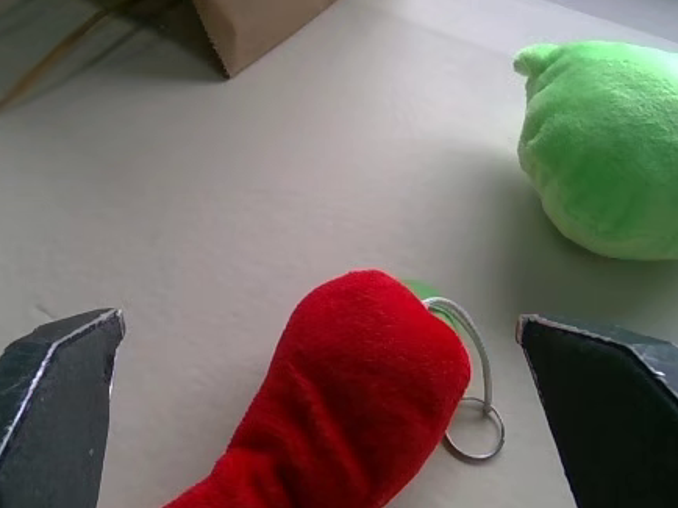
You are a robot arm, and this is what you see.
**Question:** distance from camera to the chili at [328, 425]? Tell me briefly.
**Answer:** Somewhere near 0.135m.

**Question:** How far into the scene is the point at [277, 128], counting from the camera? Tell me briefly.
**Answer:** Approximately 0.245m.

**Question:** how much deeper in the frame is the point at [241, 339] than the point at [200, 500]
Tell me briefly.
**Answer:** Just about 0.056m.

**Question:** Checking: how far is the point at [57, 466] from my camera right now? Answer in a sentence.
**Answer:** It's roughly 0.069m from the lens.

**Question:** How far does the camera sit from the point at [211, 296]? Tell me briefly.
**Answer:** Roughly 0.194m.

